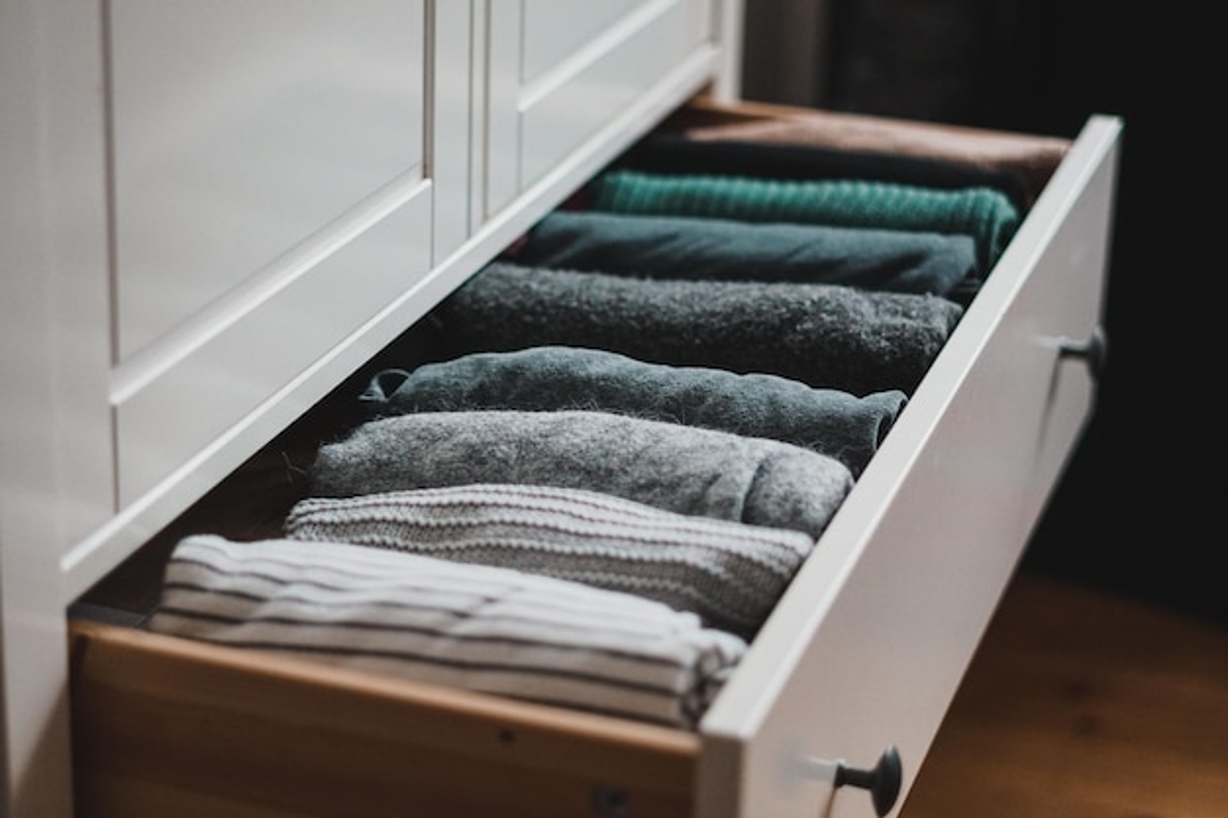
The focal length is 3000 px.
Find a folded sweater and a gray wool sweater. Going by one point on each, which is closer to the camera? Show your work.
Folded sweater: pixel (450, 624), depth: about 155.4 cm
Gray wool sweater: pixel (591, 461), depth: about 172.5 cm
Compare the depths: 155.4 < 172.5
Closer: folded sweater
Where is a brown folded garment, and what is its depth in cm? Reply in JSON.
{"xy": [905, 142], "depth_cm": 231.0}
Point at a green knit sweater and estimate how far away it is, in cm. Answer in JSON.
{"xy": [817, 203], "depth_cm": 217.8}
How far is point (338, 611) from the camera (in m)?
1.572
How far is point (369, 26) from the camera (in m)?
1.754
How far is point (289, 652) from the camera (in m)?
1.571
